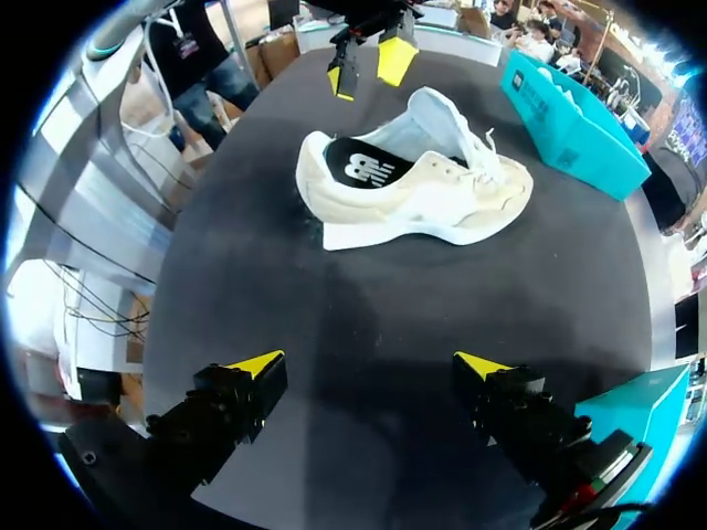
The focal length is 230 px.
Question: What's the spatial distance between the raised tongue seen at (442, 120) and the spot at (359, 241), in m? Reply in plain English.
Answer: The raised tongue seen at (442, 120) and the spot at (359, 241) sit about 0.15 metres from each other.

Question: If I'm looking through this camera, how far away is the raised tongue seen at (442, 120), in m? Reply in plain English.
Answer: The distance from the camera to the raised tongue seen at (442, 120) comes out to 0.17 metres.

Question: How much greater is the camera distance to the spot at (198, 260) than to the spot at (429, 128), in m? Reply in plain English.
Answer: The spot at (198, 260) is farther from the camera than the spot at (429, 128) by 0.08 metres.

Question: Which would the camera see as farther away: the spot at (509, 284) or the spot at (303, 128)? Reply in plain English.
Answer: Comparing how far the spot at (509, 284) and the spot at (303, 128) are from the camera, the farther is the spot at (303, 128).

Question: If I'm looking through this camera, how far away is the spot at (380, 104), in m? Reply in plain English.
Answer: Relative to the camera, the spot at (380, 104) sits at a depth of 0.37 metres.

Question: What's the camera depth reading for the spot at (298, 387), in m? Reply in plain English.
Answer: By my estimate, the spot at (298, 387) is 0.22 metres from the camera.

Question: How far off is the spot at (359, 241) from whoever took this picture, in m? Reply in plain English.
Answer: The distance from the camera to the spot at (359, 241) comes out to 0.25 metres.

